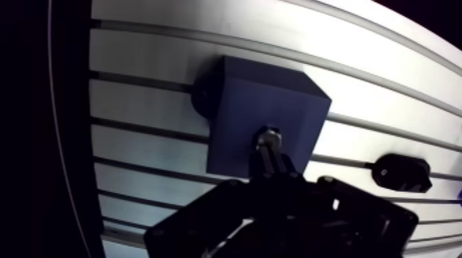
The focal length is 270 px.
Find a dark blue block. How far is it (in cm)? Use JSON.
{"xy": [273, 97], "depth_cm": 16.7}
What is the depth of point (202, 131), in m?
0.258
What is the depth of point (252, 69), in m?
0.193
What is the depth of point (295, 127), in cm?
17.7
